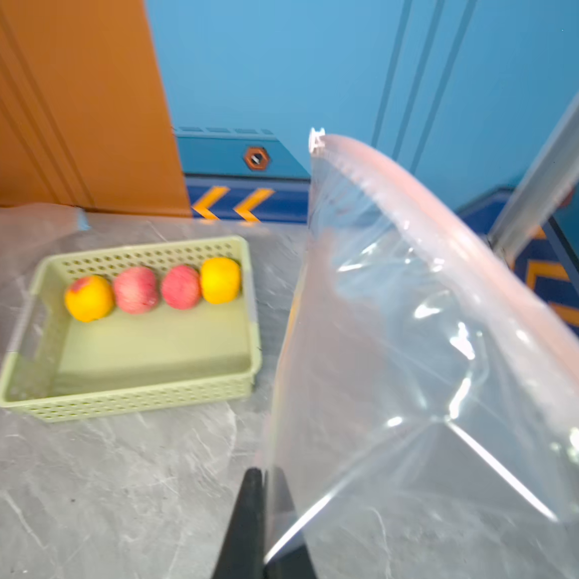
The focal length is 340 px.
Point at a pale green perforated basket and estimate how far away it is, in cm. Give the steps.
Position in the image: (162, 358)
Edge pixels: (112, 248), (132, 411)
Span in pixels = sqrt((132 - 112)^2 + (411 - 248)^2) = 164 px
Actual span: about 22.2 cm
Distance = focal length * actual span / span in pixels = 340 * 22.2 / 164 = 46.0 cm
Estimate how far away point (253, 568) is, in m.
0.062
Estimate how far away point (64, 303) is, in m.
0.506
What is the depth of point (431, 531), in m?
0.362
